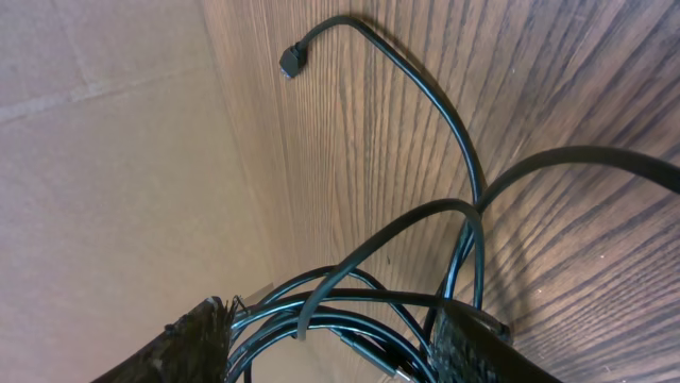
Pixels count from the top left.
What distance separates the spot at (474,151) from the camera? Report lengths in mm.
159

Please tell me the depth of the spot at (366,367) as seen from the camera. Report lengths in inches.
20.8

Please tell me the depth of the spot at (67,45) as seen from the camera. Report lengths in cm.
33.2

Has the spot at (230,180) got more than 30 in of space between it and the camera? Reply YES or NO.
NO

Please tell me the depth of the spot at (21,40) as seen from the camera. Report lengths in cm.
31.2

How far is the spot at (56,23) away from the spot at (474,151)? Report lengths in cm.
38.6

